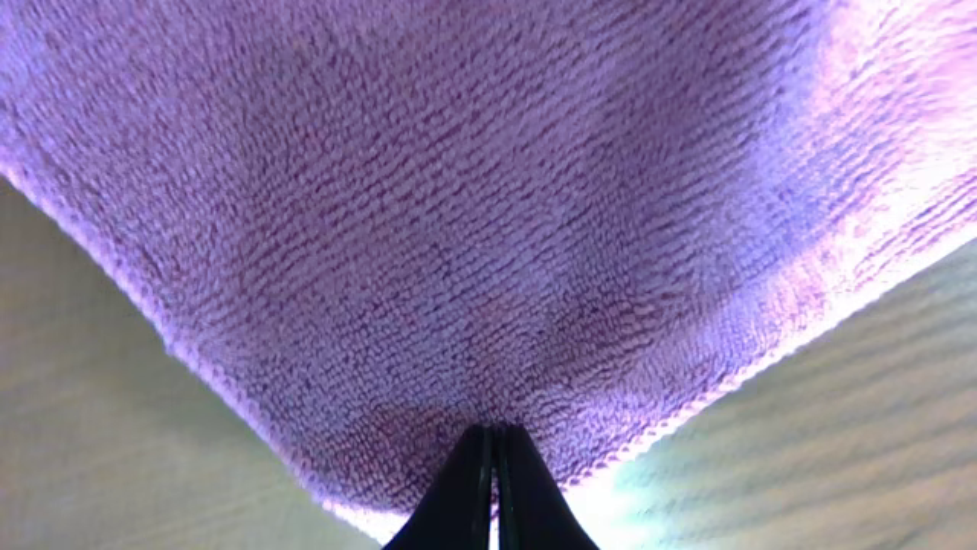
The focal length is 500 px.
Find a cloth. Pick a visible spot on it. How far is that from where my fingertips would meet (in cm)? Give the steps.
Where the fingertips would meet: pixel (487, 451), depth ≈ 9.5 cm
Cloth: pixel (489, 214), depth ≈ 8.4 cm
Forward = object depth - fingertip depth = 8.4 - 9.5 = -1.1 cm
Right of the fingertips ≈ 0.0 cm
Down from the fingertips ≈ -4.4 cm
Distance = √(forward² + right² + down²) = √((-1.1)² + 0.0² + (-4.4)²) = 4.5 cm
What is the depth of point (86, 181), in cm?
8.0
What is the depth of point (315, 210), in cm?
8.3
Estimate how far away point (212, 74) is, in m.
0.08
